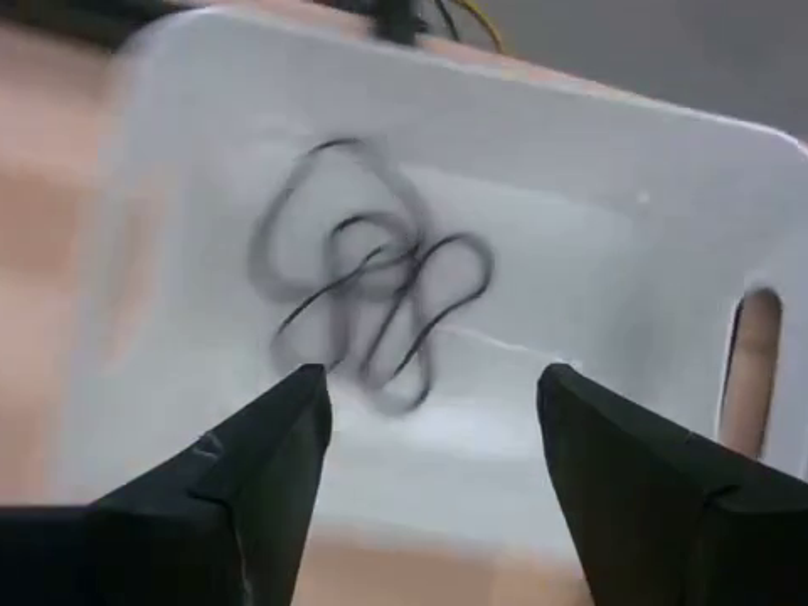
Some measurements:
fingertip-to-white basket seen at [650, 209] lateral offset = right: 4 in
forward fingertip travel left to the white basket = 5 in
